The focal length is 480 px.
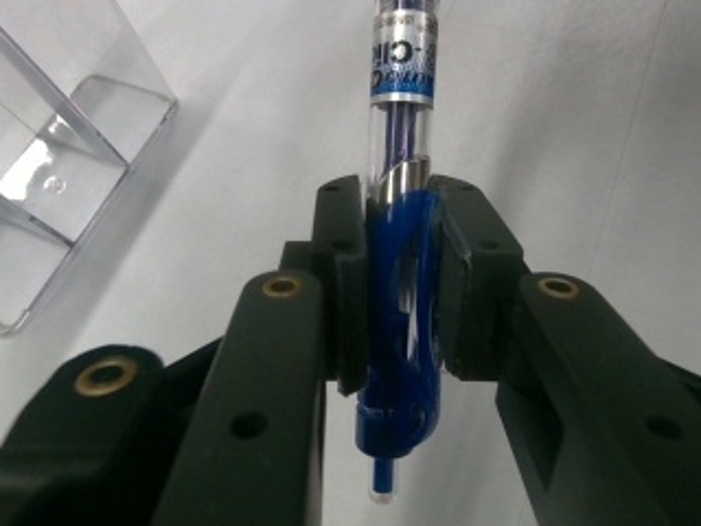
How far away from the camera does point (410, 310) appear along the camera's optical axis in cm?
9.1

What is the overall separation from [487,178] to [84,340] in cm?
16.9

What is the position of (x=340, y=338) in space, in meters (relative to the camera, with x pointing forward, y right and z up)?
(0.077, -0.002, -0.012)

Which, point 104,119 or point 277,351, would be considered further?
point 104,119

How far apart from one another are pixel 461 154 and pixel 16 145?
16.2cm

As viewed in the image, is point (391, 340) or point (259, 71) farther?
point (259, 71)

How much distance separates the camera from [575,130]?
0.634 feet

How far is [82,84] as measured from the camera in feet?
0.580

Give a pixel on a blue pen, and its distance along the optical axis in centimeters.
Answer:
(401, 132), 8.9 centimeters

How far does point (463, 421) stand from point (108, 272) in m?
0.148

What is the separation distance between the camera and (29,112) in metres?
0.162

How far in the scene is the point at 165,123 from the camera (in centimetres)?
22.4

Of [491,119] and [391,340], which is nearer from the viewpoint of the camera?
[391,340]

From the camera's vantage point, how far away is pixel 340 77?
221mm

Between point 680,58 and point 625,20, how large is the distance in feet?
0.100

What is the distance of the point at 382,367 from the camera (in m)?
0.093

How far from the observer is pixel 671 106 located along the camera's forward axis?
0.192m

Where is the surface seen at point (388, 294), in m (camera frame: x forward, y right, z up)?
(0.089, 0.007, -0.006)
